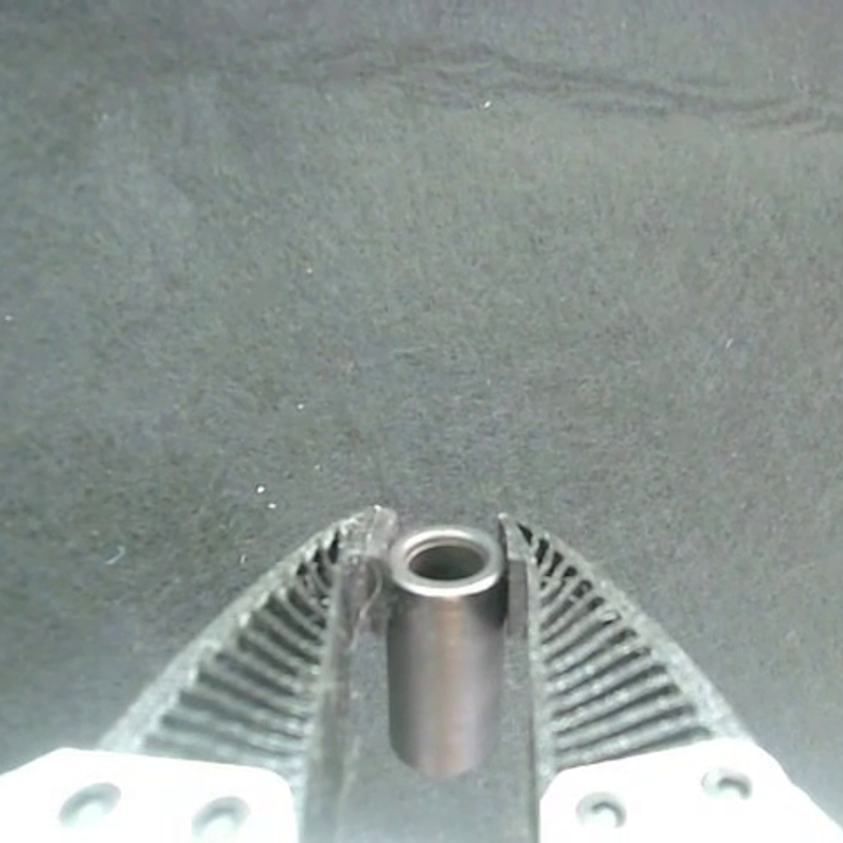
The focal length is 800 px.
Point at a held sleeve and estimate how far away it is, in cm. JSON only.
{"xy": [443, 661], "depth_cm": 11.7}
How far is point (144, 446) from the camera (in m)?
0.171
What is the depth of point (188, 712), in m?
0.087
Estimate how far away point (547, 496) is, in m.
0.212
